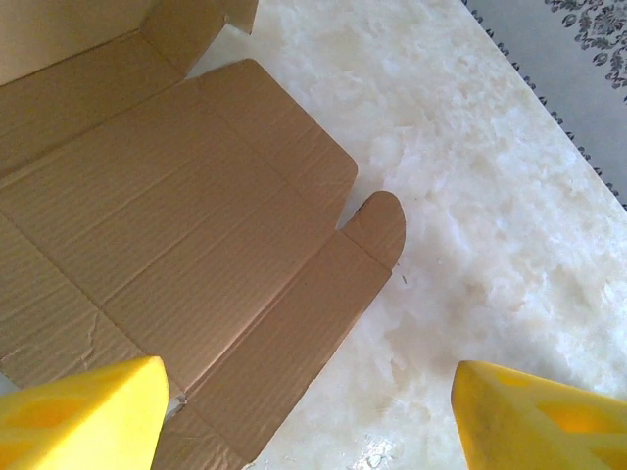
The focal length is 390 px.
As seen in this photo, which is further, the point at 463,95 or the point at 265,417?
the point at 463,95

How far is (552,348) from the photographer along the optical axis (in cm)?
31.8

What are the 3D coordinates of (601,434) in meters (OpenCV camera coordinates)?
(0.047, 0.031, 0.060)

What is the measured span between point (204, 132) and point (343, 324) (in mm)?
159

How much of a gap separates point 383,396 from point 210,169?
185mm

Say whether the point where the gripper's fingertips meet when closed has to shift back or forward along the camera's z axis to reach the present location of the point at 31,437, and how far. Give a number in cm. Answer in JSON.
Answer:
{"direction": "back", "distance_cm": 3.5}

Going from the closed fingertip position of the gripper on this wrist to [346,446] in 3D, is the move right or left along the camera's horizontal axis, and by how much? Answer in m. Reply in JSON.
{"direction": "right", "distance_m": 0.022}

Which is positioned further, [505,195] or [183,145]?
[505,195]

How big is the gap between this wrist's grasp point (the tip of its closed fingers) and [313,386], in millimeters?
147

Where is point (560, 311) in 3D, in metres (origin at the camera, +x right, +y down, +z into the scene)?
(0.225, 0.065, 0.338)

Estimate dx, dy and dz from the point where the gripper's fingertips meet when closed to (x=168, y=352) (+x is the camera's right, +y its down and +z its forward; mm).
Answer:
(-76, 27, 114)

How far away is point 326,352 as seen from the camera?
0.786 feet

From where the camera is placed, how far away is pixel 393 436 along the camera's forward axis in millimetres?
239

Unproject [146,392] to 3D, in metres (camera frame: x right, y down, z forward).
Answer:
(-0.035, 0.034, 0.083)

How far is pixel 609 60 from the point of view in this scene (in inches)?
17.69

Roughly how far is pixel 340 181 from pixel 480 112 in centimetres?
20.7

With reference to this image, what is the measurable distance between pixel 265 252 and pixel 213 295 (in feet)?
0.143

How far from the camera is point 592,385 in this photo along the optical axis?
320 mm

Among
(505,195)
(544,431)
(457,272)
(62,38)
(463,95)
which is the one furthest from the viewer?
(463,95)

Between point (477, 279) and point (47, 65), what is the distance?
0.341m

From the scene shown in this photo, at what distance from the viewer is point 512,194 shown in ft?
1.214

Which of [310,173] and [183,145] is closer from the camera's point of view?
[183,145]

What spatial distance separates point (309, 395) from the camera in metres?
0.227

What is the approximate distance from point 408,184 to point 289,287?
142 millimetres

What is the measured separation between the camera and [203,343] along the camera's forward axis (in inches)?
8.49

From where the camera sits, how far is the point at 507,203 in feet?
1.189

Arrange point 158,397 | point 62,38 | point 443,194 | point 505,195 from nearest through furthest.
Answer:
point 158,397 < point 62,38 < point 443,194 < point 505,195
